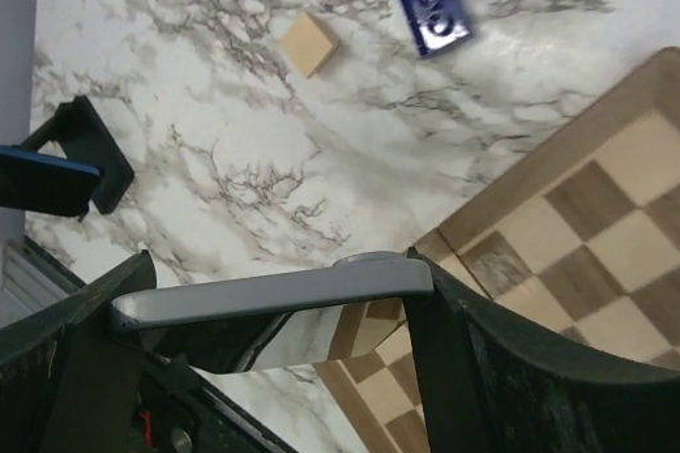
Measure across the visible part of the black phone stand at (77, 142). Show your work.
True size: about 10.9 cm
Edges: (48, 119), (130, 184)
Size in pixels = sqrt((130 - 48)^2 + (184 - 119)^2) = 105 px
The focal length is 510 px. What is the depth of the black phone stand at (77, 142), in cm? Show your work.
Depth = focal length * true size / size in pixels = 510 * 10.9 / 105 = 52.9 cm
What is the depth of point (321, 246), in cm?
38.3
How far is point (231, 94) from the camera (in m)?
0.41
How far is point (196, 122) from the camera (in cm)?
44.1
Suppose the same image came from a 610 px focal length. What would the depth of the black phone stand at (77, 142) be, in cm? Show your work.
Depth = focal length * true size / size in pixels = 610 * 10.9 / 105 = 63.3 cm
